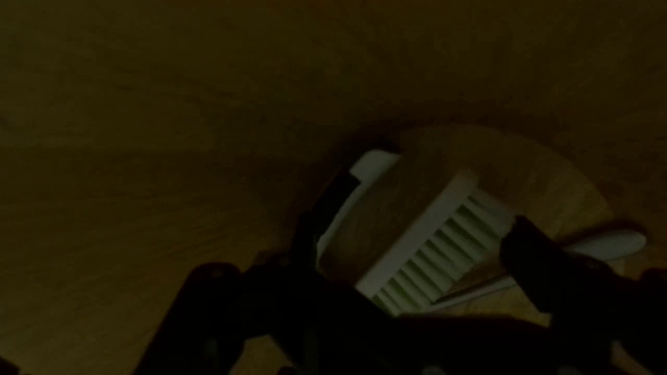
### Along the viewing direction, how far away is the white brush at (432, 247)?
a. 26 centimeters b. 40 centimeters c. 17 centimeters
c.

### How far from the camera would you say the spot at pixel (51, 181) is?
a. 9 centimeters b. 6 centimeters
a.

### Tell which is farther away: the spot at pixel (192, 260) or the spot at pixel (472, 276).
a. the spot at pixel (192, 260) b. the spot at pixel (472, 276)
b.

### Tell me if the spot at pixel (160, 41) is farther away than the spot at pixel (88, 220).
a. No b. Yes
a.

### What distance is the spot at pixel (646, 104) from the camera at?
a. 10 centimeters b. 16 centimeters c. 23 centimeters
a.

### Could you estimate how far the spot at pixel (452, 211) is from the camera?
a. 8 centimeters b. 4 centimeters c. 16 centimeters
c.

